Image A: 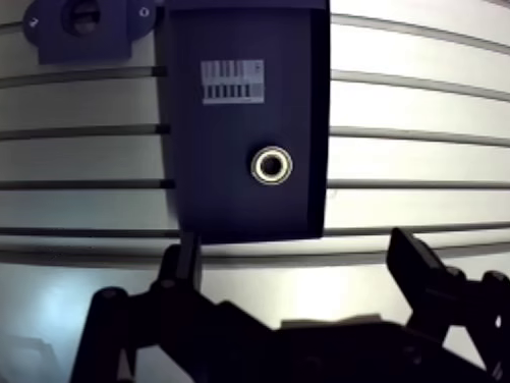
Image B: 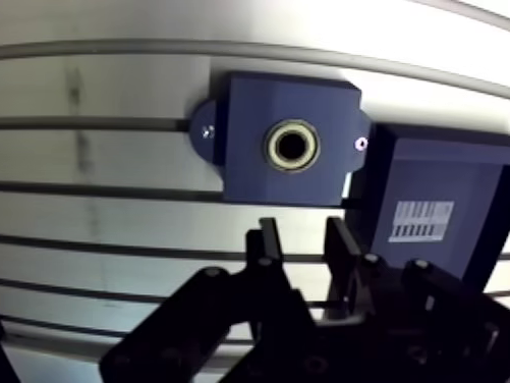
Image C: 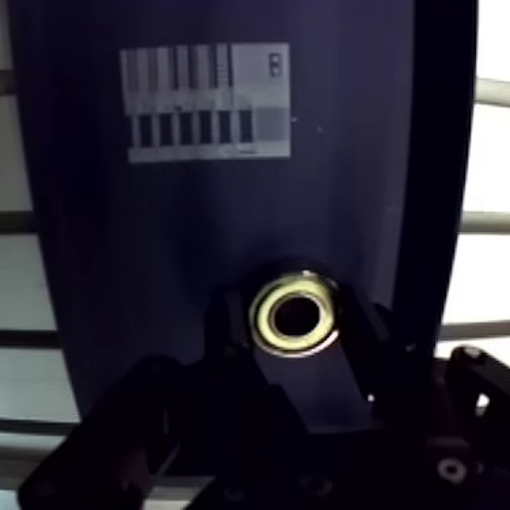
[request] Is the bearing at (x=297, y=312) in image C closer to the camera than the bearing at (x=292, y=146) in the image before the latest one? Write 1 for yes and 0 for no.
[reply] 1
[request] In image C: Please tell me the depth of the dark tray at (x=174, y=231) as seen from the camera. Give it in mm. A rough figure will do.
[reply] ~170 mm
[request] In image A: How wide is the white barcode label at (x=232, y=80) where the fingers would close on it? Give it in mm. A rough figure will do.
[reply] ~35 mm
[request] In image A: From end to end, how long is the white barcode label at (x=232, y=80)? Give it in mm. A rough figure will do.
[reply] ~51 mm
